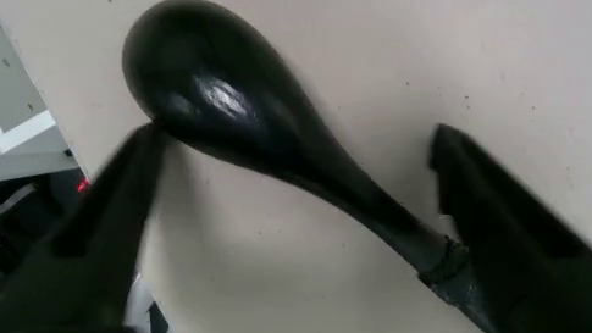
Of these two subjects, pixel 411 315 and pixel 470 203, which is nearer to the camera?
pixel 470 203

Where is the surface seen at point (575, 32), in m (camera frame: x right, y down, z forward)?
(0.088, -0.042, 0.128)

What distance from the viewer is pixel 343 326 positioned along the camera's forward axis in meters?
0.13

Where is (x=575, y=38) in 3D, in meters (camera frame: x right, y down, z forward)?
(0.088, -0.041, 0.128)

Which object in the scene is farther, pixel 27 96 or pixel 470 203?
pixel 27 96

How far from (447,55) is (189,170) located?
8.7cm

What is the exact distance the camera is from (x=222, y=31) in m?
0.11

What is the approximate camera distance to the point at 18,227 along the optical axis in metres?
0.69

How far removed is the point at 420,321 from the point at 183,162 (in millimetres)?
90

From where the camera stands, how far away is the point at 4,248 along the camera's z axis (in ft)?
2.18

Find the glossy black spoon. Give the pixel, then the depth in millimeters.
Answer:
(212, 95), 101 millimeters

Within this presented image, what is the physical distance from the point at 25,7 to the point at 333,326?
0.14m

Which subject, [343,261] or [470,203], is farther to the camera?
[343,261]

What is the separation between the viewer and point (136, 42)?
106 millimetres

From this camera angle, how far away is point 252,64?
0.10 meters

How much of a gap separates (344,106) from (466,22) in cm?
4.6

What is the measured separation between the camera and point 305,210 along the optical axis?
12.4 centimetres

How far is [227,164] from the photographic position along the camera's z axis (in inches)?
4.76
